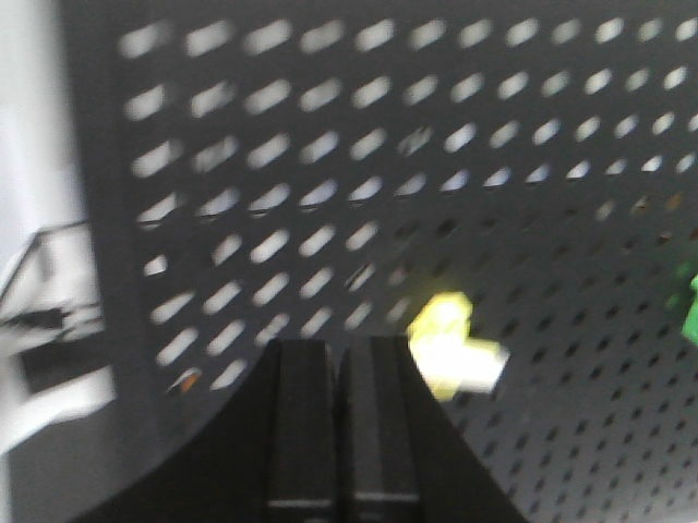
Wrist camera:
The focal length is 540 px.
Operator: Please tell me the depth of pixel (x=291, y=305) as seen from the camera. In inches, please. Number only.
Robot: 7.5
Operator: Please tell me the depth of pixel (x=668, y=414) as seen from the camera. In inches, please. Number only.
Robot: 10.8
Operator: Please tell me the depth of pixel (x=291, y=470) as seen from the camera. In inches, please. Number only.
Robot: 2.9
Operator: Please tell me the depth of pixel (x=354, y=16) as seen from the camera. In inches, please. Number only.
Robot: 6.2
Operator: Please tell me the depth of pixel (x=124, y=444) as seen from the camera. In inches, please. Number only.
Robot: 7.6
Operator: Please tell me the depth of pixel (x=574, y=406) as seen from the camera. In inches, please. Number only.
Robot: 9.8
